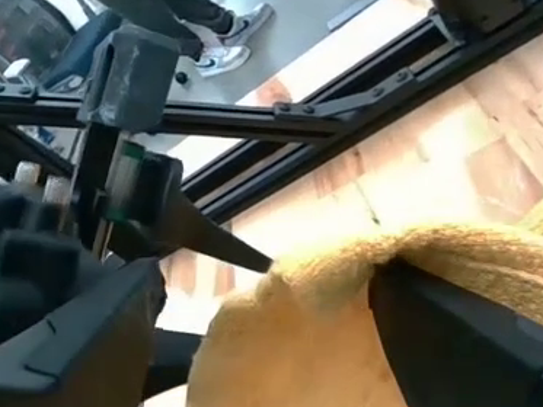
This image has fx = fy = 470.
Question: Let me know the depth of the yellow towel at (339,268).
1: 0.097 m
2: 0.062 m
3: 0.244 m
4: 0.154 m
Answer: 1: 0.097 m

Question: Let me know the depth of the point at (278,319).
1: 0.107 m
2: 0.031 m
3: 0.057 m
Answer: 1: 0.107 m

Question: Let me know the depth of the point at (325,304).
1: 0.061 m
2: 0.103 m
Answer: 2: 0.103 m

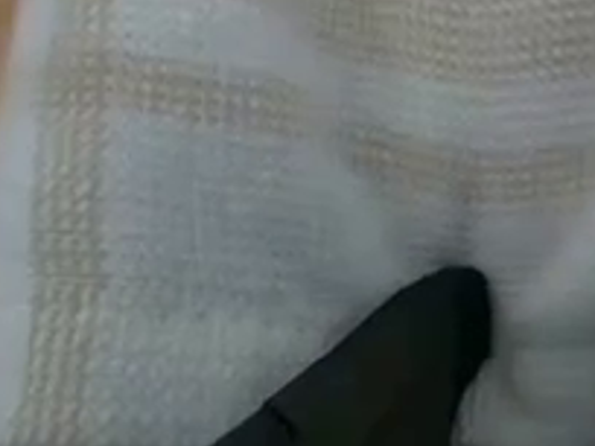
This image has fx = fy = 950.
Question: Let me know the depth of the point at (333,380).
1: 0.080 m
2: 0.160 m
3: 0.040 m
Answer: 1: 0.080 m

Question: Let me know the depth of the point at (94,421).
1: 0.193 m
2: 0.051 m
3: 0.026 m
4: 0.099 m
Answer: 4: 0.099 m

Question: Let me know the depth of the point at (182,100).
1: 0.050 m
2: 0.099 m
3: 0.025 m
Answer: 2: 0.099 m

